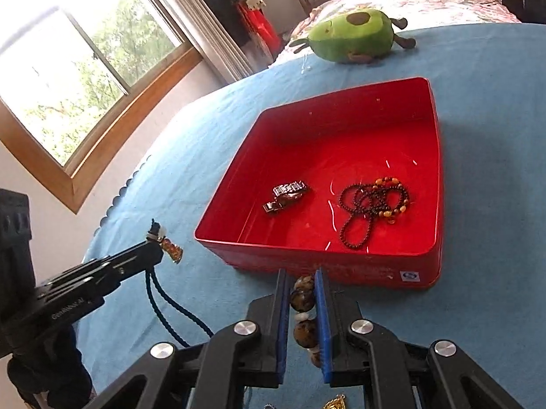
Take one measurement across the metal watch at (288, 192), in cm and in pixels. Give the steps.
Real size: about 6.2 cm
Edges: (262, 207), (305, 183)
Size in the image = sqrt((305 - 262)^2 + (207 - 183)^2) = 49 px
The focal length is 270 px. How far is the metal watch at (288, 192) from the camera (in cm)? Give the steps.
Distance from the camera = focal length * real size / size in the image = 270 * 6.2 / 49 = 34.2 cm
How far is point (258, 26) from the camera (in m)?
1.942
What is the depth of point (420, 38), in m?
0.465
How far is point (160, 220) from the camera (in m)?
0.486
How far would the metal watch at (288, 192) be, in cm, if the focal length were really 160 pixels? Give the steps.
Distance from the camera = focal length * real size / size in the image = 160 * 6.2 / 49 = 20.2 cm
